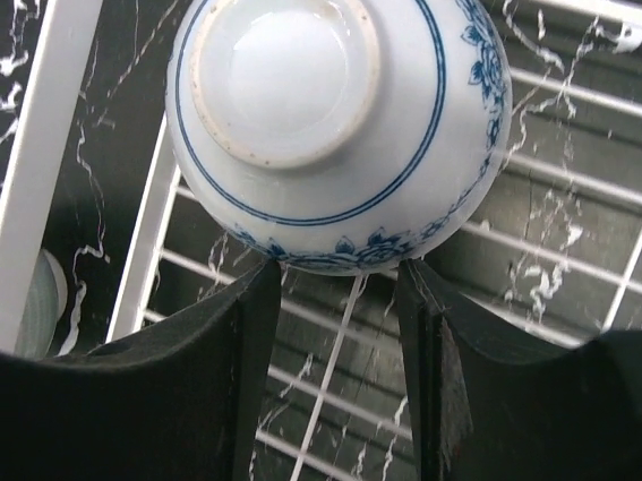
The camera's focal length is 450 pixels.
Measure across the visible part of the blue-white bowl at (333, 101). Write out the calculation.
True span ≈ 10.2 cm
Edge pixels: (167, 108), (511, 108)
Span in pixels = 511 - 167 = 344 px
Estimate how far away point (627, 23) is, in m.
0.18
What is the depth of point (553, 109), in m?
0.19
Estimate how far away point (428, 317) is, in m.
0.10
